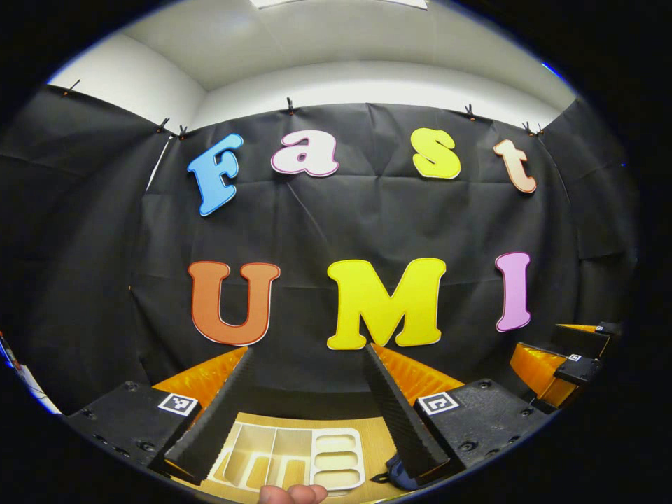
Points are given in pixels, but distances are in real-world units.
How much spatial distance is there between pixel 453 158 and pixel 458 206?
0.21 metres

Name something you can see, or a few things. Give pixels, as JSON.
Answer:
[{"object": "white tray", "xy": [295, 455]}]

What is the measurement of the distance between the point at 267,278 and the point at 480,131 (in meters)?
1.05

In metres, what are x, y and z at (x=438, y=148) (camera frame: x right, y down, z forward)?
(0.374, -0.413, 0.652)

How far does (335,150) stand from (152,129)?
813 mm

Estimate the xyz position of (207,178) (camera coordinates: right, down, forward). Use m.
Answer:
(-0.460, -0.310, 0.670)

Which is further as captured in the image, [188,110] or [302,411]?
[188,110]

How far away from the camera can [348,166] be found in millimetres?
673

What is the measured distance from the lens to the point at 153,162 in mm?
611

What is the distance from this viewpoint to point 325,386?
0.55 m

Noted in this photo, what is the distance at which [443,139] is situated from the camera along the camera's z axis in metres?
0.66

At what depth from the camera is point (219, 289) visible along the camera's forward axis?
0.60 meters

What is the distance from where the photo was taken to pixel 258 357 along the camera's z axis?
0.56 meters

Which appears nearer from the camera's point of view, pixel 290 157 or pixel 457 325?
pixel 457 325

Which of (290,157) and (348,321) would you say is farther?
(290,157)

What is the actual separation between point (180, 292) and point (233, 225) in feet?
1.01

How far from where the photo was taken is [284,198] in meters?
0.66

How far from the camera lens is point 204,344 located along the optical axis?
1.818 ft
